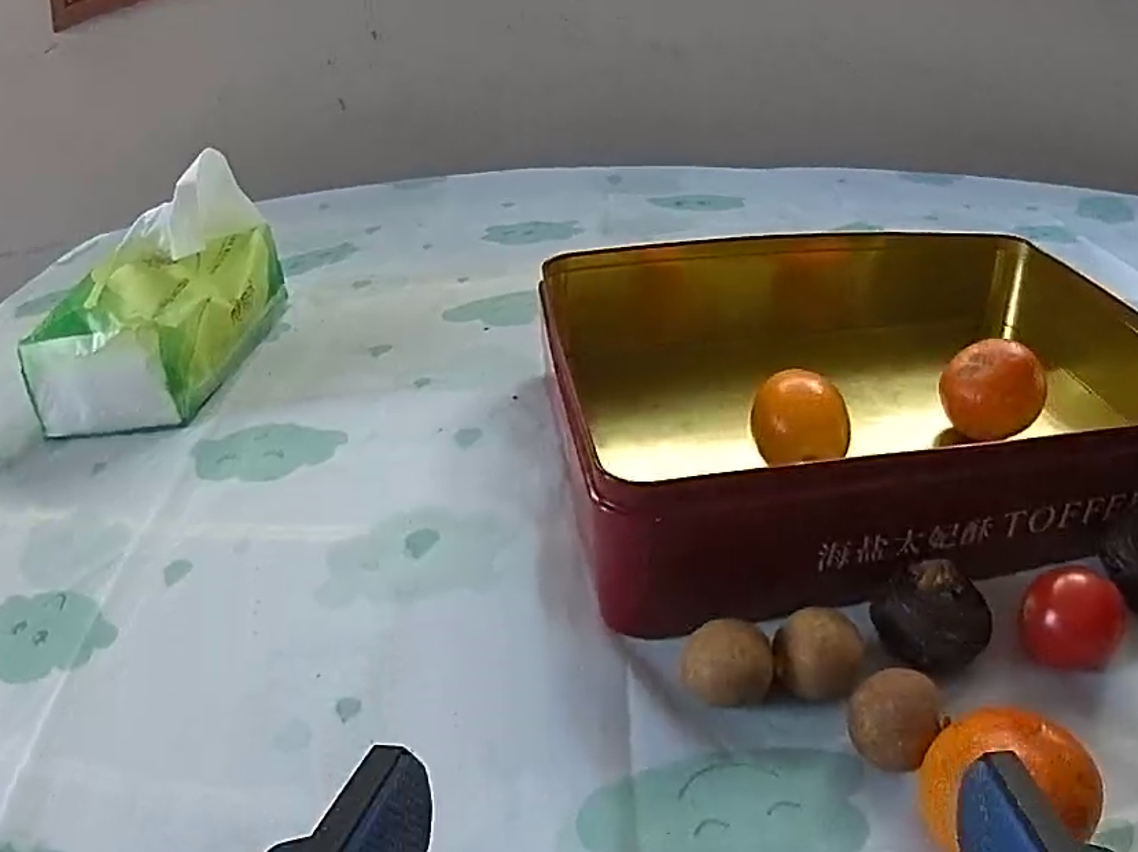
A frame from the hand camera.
> If you measured both the green tissue pack and the tomato at (1072, 616), which would turn out narrower?
The tomato.
> The brown fruits is where the tomato at (1072, 616) has to end up. Which way does it move, left or right?
Left.
> Is one of the brown fruits too big across to fit between gripper fingers set to 55 mm? (yes/no)
No.
> Which way must the green tissue pack move to reach the tomato at (1072, 616), left or right?
Right.
> left or right: which way does the tin at (908, 552) go to reach the green tissue pack?
Left.
